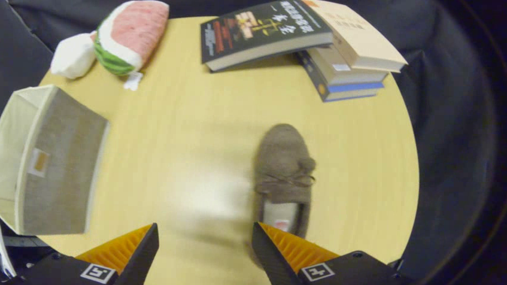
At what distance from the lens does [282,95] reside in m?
0.370

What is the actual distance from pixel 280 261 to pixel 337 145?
0.295 meters

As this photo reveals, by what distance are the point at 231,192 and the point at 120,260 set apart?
0.228 m

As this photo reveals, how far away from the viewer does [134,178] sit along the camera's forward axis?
0.928ft

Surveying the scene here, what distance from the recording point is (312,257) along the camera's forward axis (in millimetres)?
90

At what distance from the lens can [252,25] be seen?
0.329m

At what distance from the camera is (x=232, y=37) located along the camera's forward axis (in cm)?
33.6

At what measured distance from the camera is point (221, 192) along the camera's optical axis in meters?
0.290

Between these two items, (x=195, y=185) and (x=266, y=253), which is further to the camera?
(x=195, y=185)

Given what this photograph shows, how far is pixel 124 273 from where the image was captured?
0.180 ft

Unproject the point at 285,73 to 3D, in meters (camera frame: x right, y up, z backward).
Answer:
(0.076, 0.168, -0.392)

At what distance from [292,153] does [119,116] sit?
339 mm

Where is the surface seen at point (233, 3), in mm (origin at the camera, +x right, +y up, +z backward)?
(-29, 539, -488)

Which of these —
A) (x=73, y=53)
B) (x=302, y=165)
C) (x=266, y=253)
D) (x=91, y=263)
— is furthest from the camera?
(x=73, y=53)

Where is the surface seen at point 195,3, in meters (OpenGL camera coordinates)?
(-0.160, 0.556, -0.473)

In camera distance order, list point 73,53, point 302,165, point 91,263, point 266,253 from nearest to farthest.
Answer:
point 91,263, point 266,253, point 302,165, point 73,53

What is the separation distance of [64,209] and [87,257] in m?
0.262

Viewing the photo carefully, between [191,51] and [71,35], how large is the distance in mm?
727

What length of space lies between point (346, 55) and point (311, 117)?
0.159 m

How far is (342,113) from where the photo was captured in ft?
1.199

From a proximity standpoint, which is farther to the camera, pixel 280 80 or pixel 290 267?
pixel 280 80

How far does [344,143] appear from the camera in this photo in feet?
1.119

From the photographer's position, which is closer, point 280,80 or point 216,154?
point 216,154
